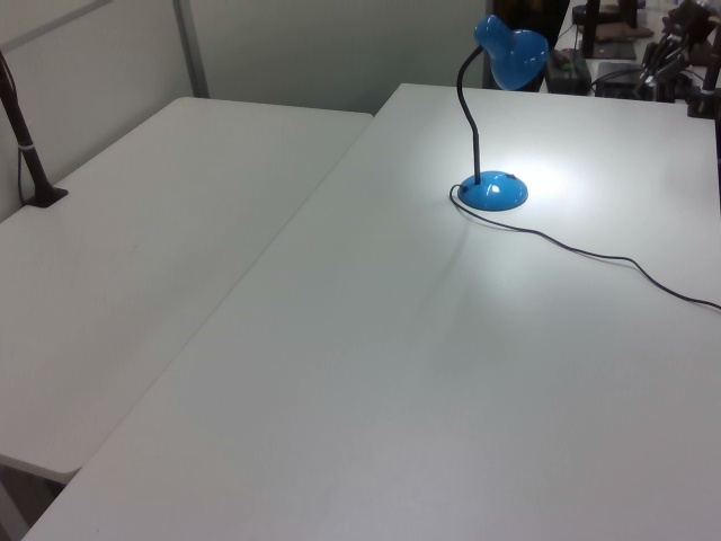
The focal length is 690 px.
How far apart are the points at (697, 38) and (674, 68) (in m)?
0.07
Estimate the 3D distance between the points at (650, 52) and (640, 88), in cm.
8.2
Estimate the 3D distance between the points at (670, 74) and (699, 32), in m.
0.08
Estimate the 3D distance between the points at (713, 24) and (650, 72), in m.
0.13
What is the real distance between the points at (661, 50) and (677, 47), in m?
0.04
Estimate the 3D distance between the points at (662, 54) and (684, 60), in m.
0.05
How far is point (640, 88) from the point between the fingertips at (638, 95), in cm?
1.7
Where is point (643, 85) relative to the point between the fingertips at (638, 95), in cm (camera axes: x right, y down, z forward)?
0.4, -1.5, -1.6
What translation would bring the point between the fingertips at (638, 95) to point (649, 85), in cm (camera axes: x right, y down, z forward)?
1.2, -1.3, -2.2
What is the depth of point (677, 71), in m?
1.25
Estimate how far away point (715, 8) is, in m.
1.22
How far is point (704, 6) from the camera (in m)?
1.22
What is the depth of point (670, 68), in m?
1.25
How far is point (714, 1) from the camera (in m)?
1.21
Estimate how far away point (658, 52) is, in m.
1.28
